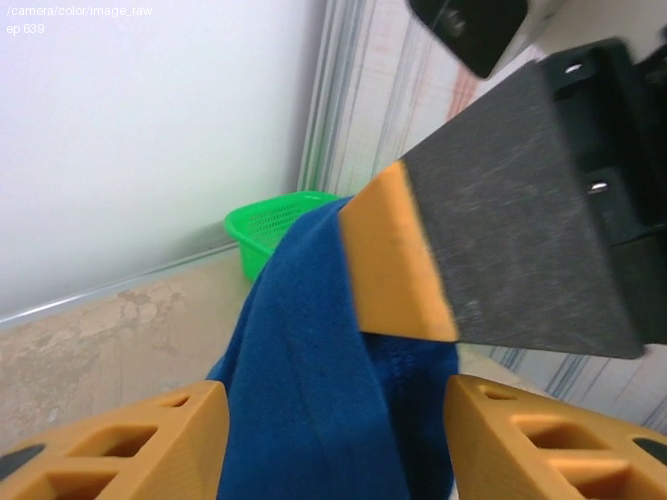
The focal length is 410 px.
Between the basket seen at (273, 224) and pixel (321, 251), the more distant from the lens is the basket seen at (273, 224).
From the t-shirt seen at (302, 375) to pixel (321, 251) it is 28 millimetres.
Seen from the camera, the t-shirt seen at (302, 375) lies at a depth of 90 millimetres.
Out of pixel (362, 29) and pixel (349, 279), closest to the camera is pixel (349, 279).
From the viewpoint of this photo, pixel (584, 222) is 73 millimetres away.
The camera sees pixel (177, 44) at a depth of 584 millimetres.
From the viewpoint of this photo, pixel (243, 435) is 99 millimetres away.
